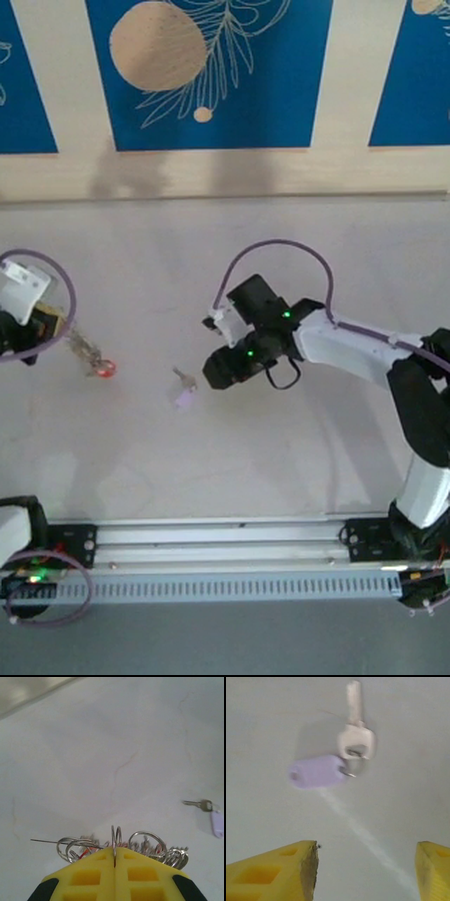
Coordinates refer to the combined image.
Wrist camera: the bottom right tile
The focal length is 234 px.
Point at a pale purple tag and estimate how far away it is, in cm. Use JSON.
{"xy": [317, 772], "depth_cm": 17.1}
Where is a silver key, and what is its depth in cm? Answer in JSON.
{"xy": [355, 735], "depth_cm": 15.9}
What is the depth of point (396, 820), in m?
0.150
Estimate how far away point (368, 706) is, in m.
0.155
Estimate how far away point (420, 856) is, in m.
0.089
